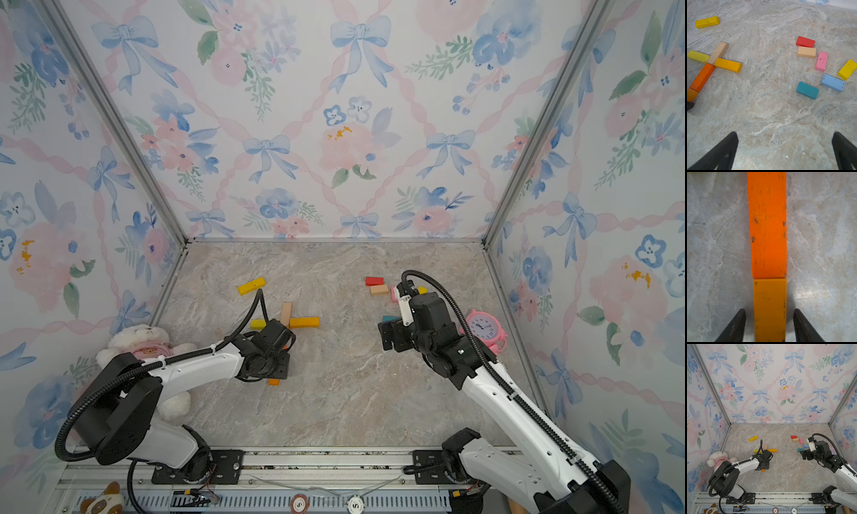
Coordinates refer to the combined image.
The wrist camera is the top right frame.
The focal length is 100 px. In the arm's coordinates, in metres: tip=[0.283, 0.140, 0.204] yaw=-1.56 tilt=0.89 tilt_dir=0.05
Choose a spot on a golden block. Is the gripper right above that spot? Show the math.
Golden block: at (728, 65)
Going straight down, the gripper lands at: (790, 132)
Offset right in the image ≈ -0.202 m
Offset up in the image ≈ 0.186 m
Image right, in the arm's axes = (cos(yaw), sin(yaw)) = (cos(-1.56), sin(-1.56)) = (0.011, -1.000)
Image up, in the arm's axes = (-sin(yaw), cos(yaw)) = (1.000, 0.011)
Move = offset right * image right + offset up * image up = -0.202 * (0.011, -1.000) + 0.186 * (1.000, 0.011) = (0.184, 0.204) m
New position = tip + move = (0.283, 0.140) + (0.184, 0.204) = (0.467, 0.344) m
Length of the move = sqrt(0.184^2 + 0.204^2) = 0.275 m
Lined up (within 0.02 m)? 0.275 >= 0.02, so no
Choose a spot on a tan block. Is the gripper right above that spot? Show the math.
Tan block: at (718, 52)
Going straight down, the gripper lands at: (790, 132)
Offset right in the image ≈ -0.249 m
Offset up in the image ≈ 0.235 m
Image right, in the arm's axes = (cos(yaw), sin(yaw)) = (cos(-1.56), sin(-1.56)) = (0.011, -1.000)
Image up, in the arm's axes = (-sin(yaw), cos(yaw)) = (1.000, 0.011)
Move = offset right * image right + offset up * image up = -0.249 * (0.011, -1.000) + 0.235 * (1.000, 0.011) = (0.232, 0.252) m
New position = tip + move = (0.283, 0.140) + (0.232, 0.252) = (0.515, 0.392) m
Length of the move = sqrt(0.232^2 + 0.252^2) = 0.343 m
Lined up (within 0.02 m)? 0.343 >= 0.02, so no
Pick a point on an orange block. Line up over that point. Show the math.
Orange block: at (702, 77)
Going straight down, the gripper lands at: (790, 132)
Offset right in the image ≈ -0.278 m
Offset up in the image ≈ 0.146 m
Image right, in the arm's axes = (cos(yaw), sin(yaw)) = (cos(-1.56), sin(-1.56)) = (0.011, -1.000)
Image up, in the arm's axes = (-sin(yaw), cos(yaw)) = (1.000, 0.011)
Move = offset right * image right + offset up * image up = -0.278 * (0.011, -1.000) + 0.146 * (1.000, 0.011) = (0.143, 0.280) m
New position = tip + move = (0.283, 0.140) + (0.143, 0.280) = (0.426, 0.420) m
Length of the move = sqrt(0.143^2 + 0.280^2) = 0.314 m
Lined up to begin with (within 0.02 m)? 0.314 >= 0.02, so no
